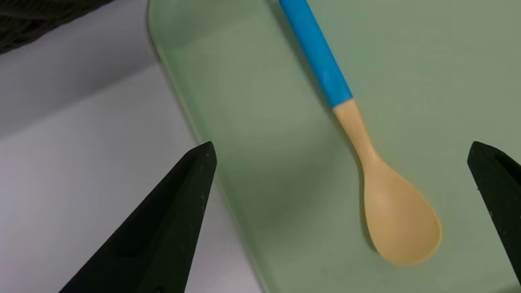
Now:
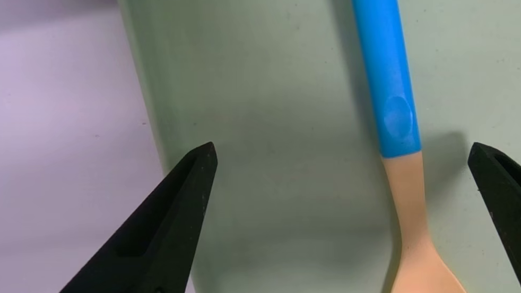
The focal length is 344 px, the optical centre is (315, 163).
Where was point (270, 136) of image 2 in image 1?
[262, 115]
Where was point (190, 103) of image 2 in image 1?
[208, 107]
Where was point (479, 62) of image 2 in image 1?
[376, 40]
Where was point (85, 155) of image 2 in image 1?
[147, 157]
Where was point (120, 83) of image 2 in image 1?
[163, 106]
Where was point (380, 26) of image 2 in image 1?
[308, 32]
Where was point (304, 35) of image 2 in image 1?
[268, 50]
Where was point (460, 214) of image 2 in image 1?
[394, 136]
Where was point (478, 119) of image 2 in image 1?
[386, 74]
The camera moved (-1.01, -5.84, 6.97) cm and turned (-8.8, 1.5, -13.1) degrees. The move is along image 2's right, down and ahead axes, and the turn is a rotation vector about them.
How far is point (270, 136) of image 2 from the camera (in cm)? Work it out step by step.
In image 1: (262, 115)
Lens distortion: small
With the camera's turn undone = (262, 115) rotated by (8.8, -1.5, 13.1) degrees = (270, 47)
Disparity in y = 47 - 136 = -89 px
Pixels from centre = 47 - 163 = -116 px
Depth = (focal length × move down - pixels from centre × move ahead) / disparity = (344 × (-5.84) - (-116) × 6.97) / (-89) = (-2008.96 - (-808.52)) / (-89) = -1200.44 / (-89) = 13.5 cm
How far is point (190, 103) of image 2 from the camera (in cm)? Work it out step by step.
In image 1: (208, 107)
Lens distortion: small
With the camera's turn undone = (208, 107) rotated by (8.8, -1.5, 13.1) degrees = (216, 25)
Disparity in y = 25 - 103 = -78 px
Pixels from centre = 25 - 163 = -138 px
Depth = (focal length × move down - pixels from centre × move ahead) / disparity = (344 × (-5.84) - (-138) × 6.97) / (-78) = (-2008.96 - (-961.86)) / (-78) = -1047.1 / (-78) = 13.4 cm
